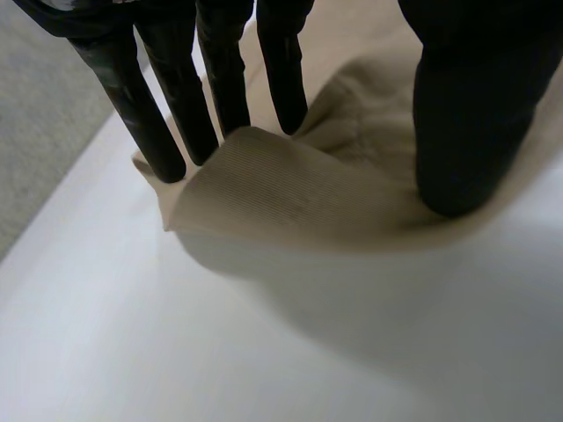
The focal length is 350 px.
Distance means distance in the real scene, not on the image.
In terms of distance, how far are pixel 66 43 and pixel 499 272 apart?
1.836 feet

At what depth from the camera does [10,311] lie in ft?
1.166

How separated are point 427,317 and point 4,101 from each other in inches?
21.11

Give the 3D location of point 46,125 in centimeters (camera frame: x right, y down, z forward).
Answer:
(-32.2, -12.1, 46.7)

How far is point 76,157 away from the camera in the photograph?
1.632 ft

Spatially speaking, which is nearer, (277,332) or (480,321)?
(480,321)

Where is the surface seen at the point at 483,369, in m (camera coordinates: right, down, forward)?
(0.096, 0.074, 0.163)

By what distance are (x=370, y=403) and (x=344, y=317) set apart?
46mm

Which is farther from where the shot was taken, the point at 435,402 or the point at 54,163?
the point at 54,163

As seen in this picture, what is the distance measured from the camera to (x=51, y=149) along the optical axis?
47.6 centimetres

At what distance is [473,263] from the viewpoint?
189 mm

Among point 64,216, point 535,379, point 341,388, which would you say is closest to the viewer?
point 535,379

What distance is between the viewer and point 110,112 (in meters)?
0.513

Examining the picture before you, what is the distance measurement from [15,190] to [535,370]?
0.572 metres

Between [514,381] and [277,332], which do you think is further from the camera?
[277,332]

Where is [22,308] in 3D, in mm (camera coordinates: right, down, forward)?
(-266, 96, 350)

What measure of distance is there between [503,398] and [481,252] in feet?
0.237

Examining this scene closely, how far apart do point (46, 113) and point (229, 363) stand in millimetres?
443

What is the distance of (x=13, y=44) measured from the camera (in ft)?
1.408

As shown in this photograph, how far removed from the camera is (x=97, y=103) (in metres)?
0.501

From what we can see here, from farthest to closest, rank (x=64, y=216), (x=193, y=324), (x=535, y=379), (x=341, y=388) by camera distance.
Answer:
(x=64, y=216), (x=193, y=324), (x=341, y=388), (x=535, y=379)

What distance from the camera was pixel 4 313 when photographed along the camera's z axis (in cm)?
35.8

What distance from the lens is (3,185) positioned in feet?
1.479
